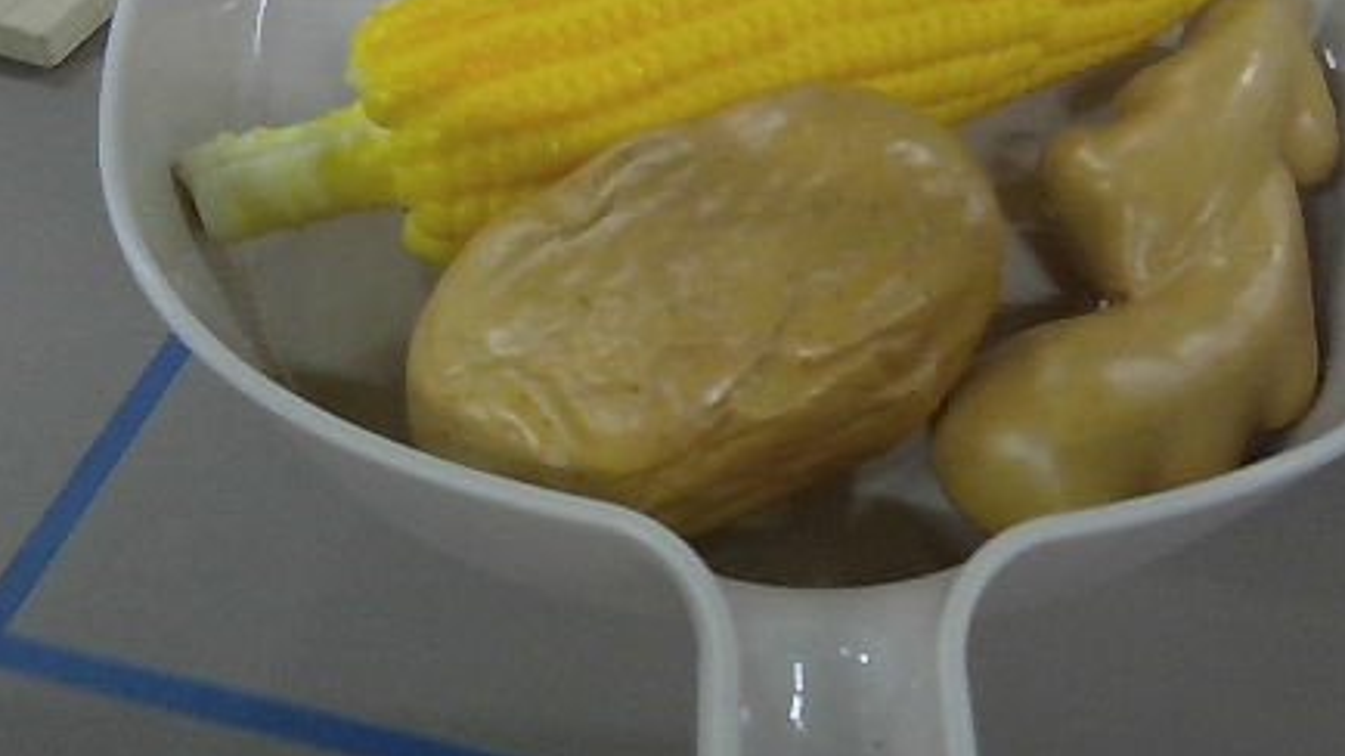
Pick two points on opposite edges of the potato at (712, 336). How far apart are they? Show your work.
Actual span ~ 5.7 cm
Edge pixels: (624, 143), (785, 495)
Span in pixels = sqrt((785 - 624)**2 + (495 - 143)**2) = 387 px
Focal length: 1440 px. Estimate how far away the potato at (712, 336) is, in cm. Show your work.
Distance = focal length * actual span / span in pixels = 1440 * 5.7 / 387 = 21.2 cm
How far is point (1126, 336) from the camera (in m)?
0.214
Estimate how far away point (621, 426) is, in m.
0.190
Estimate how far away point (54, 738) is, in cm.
36.6
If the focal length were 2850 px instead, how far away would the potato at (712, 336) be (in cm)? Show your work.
Distance = focal length * actual span / span in pixels = 2850 * 5.7 / 387 = 42.0 cm
